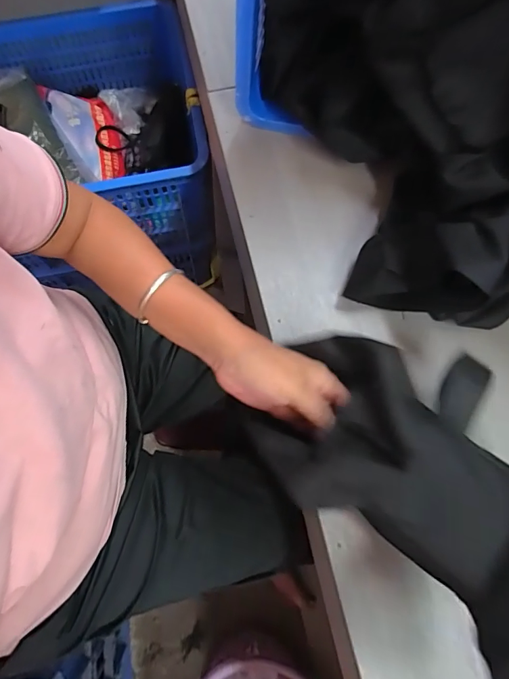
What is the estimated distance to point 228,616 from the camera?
3.543ft

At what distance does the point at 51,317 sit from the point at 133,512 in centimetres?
27.6

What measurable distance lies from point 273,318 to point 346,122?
0.747 feet

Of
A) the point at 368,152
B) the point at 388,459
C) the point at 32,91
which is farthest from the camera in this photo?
the point at 32,91

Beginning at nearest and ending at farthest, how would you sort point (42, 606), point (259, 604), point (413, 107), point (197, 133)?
point (413, 107) → point (42, 606) → point (197, 133) → point (259, 604)

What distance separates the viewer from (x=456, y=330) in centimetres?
47.1

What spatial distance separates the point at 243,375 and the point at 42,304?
171 mm

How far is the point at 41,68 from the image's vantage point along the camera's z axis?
0.763 m

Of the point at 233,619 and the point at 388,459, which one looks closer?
the point at 388,459

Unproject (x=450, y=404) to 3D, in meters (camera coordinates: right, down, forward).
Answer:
(0.155, 0.045, 0.380)

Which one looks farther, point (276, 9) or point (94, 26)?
point (94, 26)

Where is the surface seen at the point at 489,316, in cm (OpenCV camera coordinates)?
(23.3, -3.3, 45.6)

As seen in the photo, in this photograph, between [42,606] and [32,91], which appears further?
[32,91]

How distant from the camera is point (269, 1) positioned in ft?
1.282

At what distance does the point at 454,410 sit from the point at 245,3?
40.3cm

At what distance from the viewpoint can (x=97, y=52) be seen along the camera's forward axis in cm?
75.9

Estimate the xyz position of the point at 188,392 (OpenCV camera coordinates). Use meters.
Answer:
(-0.099, 0.064, 0.613)

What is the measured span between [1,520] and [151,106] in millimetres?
951

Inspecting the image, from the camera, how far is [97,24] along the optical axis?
2.320 feet

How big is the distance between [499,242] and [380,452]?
206 millimetres

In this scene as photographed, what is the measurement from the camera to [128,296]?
15.62 inches

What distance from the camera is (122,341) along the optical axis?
53.4cm

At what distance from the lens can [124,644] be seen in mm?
1032
